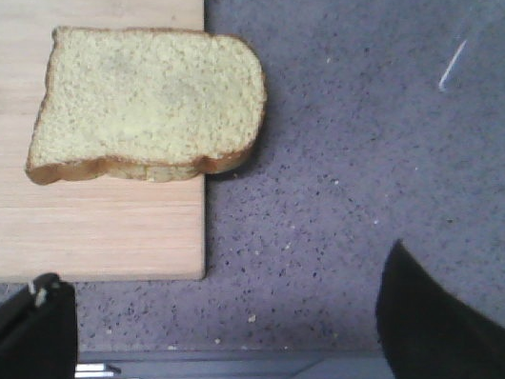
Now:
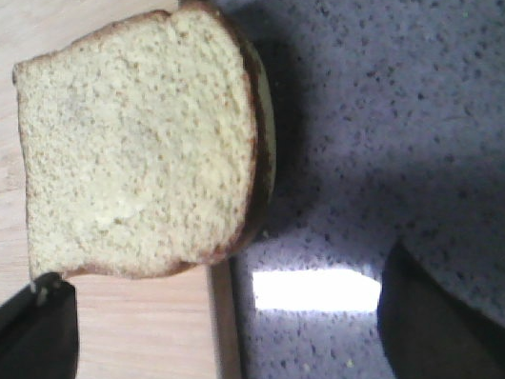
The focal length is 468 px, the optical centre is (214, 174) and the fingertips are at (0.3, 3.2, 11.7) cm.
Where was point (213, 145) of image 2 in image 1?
[237, 100]
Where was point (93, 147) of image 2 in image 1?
[133, 86]
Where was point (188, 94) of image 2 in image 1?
[222, 74]
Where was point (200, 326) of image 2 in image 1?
[191, 214]
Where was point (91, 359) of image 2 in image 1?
[63, 248]
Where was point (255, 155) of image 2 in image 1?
[264, 110]
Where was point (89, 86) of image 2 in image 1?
[137, 53]
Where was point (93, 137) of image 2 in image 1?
[135, 81]
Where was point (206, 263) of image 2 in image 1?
[219, 163]
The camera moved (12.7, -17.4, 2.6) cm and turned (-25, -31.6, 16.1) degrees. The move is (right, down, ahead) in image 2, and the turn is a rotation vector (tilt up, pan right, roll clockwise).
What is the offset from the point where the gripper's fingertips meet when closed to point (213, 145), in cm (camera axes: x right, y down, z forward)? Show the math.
Same point in image 1: (237, 100)
Lens distortion: small
With the camera's turn undone = (237, 100) rotated by (25, 31.6, -16.1) degrees = (503, -245)
Disparity in y = -245 - 145 = -390 px
Pixels from centre = -245 - 174 = -419 px
Depth = (focal length × move down - pixels from centre × move ahead) / disparity = (468 × (-17.4) - (-419) × 2.6) / (-390) = (-8143.2 - (-1089.4)) / (-390) = -7053.8 / (-390) = 18.1 cm
Right of the camera = (x - centre x) × depth / focal length = (213 - 214) × 18.1 / 468 = 0.0 cm
Down from the camera = (y - centre y) × depth / focal length = (145 - 174) × 18.1 / 468 = -1.1 cm
From the fingertips = (right, down, depth) - fingertips = (0.0, -1.1, 18.1) - (0.3, 3.2, 11.7) = (-0.3, -4.3, 6.4) cm
If I closed now, would that point be between the fingertips? no
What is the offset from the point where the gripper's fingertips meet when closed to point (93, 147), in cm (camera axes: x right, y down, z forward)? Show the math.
Same point in image 1: (133, 86)
Lens distortion: small
With the camera's turn undone = (133, 86) rotated by (25, 31.6, -16.1) degrees = (349, -182)
Disparity in y = -182 - 147 = -329 px
Pixels from centre = -182 - 174 = -356 px
Depth = (focal length × move down - pixels from centre × move ahead) / disparity = (468 × (-17.4) - (-356) × 2.6) / (-329) = (-8143.2 - (-925.6)) / (-329) = -7217.6 / (-329) = 21.9 cm
Right of the camera = (x - centre x) × depth / focal length = (93 - 214) × 21.9 / 468 = -5.7 cm
Down from the camera = (y - centre y) × depth / focal length = (147 - 174) × 21.9 / 468 = -1.3 cm
From the fingertips = (right, down, depth) - fingertips = (-5.7, -1.3, 21.9) - (0.3, 3.2, 11.7) = (-6.0, -4.5, 10.2) cm
If I closed now, would that point be between the fingertips? no
